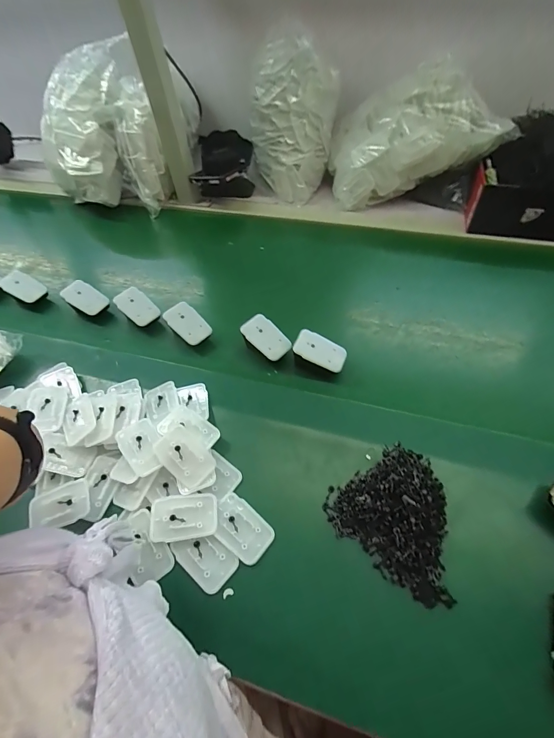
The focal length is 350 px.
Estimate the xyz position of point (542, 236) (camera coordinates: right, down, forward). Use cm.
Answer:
(43.9, -21.9, 58.2)

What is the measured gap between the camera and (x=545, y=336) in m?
0.600

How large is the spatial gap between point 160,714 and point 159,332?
17.80 inches

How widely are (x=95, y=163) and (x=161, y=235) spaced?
0.163m

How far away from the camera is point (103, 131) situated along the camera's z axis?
2.074 feet

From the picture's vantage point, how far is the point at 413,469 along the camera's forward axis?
0.385m

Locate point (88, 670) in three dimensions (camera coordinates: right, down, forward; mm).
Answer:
(-95, 152, 178)

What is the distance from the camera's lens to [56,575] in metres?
0.219

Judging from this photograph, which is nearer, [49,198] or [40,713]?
[40,713]

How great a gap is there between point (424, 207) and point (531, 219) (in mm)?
176

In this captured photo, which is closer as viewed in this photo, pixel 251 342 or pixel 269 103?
pixel 251 342

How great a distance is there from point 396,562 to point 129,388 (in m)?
0.375

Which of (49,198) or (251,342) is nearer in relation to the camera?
(251,342)

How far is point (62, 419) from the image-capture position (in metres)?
0.439

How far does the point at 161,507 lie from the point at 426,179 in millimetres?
680

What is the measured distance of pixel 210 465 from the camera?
15.72 inches

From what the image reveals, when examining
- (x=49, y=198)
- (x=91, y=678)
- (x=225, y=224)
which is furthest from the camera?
(x=49, y=198)

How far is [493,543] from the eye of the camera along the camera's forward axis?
357 mm

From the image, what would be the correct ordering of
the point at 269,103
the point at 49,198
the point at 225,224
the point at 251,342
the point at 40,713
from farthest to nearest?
the point at 49,198 > the point at 225,224 > the point at 269,103 > the point at 251,342 > the point at 40,713

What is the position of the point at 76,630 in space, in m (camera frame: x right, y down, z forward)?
(-0.108, 0.141, 0.190)

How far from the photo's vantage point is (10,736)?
13.7 cm

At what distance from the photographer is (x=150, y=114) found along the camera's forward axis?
611 millimetres

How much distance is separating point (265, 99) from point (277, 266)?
0.274 meters
